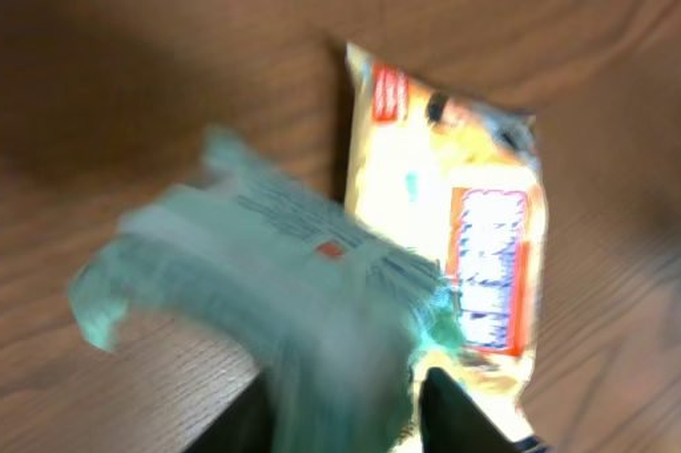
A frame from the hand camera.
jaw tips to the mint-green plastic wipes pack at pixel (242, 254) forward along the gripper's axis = 1.0 cm
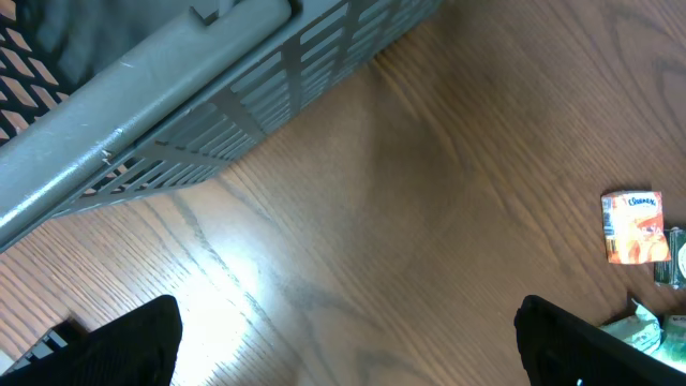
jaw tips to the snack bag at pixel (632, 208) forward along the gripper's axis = 24.2 cm
